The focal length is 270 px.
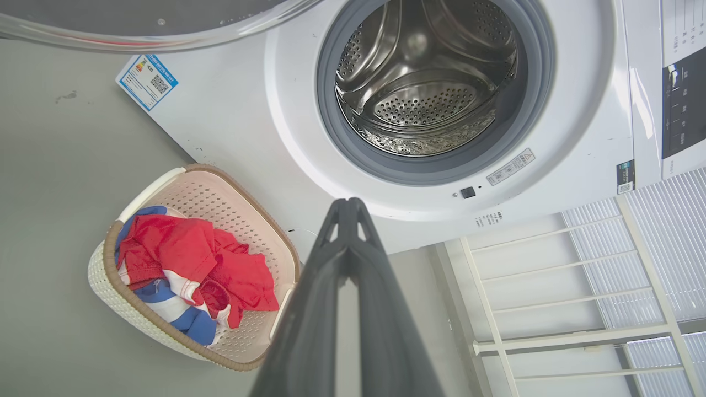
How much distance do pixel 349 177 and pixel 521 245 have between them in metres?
1.600

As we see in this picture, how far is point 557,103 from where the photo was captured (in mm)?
387

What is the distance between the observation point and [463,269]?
1.890m

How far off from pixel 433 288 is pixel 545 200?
135.1 centimetres

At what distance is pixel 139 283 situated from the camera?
1.196ft

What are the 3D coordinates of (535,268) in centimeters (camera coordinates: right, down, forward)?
(110.6, 46.2, 157.7)

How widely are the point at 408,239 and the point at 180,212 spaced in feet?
1.507

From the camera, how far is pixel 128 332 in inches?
15.80

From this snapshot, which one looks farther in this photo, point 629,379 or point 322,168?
point 629,379

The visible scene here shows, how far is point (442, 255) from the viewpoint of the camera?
1938mm

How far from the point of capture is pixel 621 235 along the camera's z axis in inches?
50.57

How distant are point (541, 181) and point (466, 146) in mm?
137

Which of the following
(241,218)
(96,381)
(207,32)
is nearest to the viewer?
(207,32)

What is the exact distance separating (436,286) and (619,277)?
931 mm

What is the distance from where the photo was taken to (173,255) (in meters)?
0.386

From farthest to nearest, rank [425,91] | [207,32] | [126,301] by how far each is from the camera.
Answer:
1. [425,91]
2. [126,301]
3. [207,32]

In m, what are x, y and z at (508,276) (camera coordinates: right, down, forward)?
(0.972, 0.524, 1.638)

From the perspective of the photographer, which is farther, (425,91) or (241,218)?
(425,91)

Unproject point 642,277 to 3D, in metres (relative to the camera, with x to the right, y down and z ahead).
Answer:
(1.382, 0.407, 1.191)

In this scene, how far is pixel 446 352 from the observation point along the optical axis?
148.5 cm

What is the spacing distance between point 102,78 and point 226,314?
19.31 inches

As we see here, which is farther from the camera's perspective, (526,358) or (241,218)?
(526,358)

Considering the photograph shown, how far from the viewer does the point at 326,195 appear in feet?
1.816
